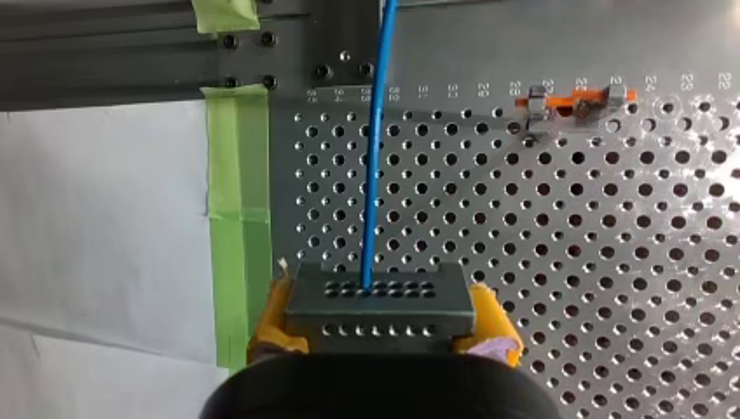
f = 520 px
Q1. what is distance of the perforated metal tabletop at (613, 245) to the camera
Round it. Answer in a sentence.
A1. The distance between the lens and the perforated metal tabletop at (613, 245) is 0.34 meters.

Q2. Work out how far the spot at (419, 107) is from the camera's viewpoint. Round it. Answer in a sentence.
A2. In camera coordinates, the spot at (419, 107) has a depth of 0.36 meters.

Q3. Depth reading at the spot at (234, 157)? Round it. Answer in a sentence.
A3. From the viewpoint of this photo, the spot at (234, 157) is 0.40 meters away.

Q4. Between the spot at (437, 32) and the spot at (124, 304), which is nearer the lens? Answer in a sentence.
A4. Of the spot at (124, 304) and the spot at (437, 32), the shallower in depth is the spot at (437, 32).

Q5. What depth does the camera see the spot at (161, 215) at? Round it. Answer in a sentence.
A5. The camera sees the spot at (161, 215) at a depth of 0.42 meters.

